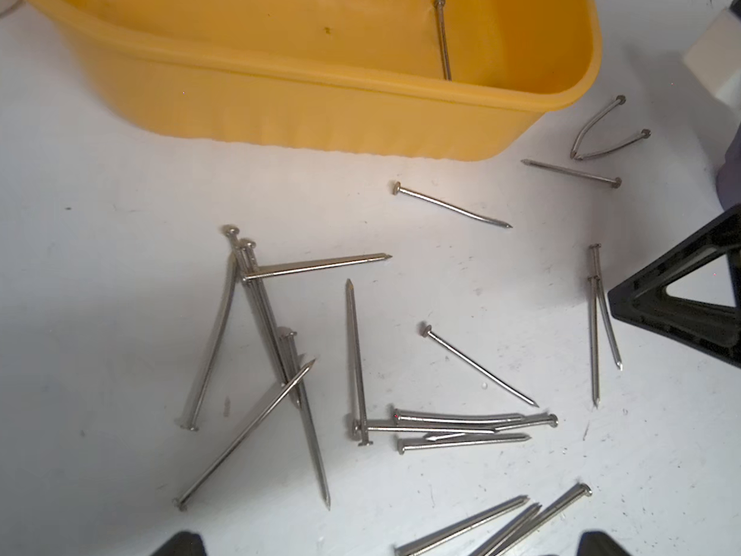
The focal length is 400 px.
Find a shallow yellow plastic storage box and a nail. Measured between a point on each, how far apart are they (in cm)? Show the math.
Shallow yellow plastic storage box: pixel (313, 34), depth ≈ 21.8 cm
Nail: pixel (396, 189), depth ≈ 21.4 cm
Offset in the image plane ≈ 9.2 cm
Depth offset = 21.8 - 21.4 = 0.4 cm
Straight-line distance = √(offset in the image plane² + depth offset²) = √(9.2² + 0.4²) = 9.2 cm
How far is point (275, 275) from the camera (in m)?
0.183
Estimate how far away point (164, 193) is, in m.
0.179
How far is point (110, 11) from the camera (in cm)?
18.5
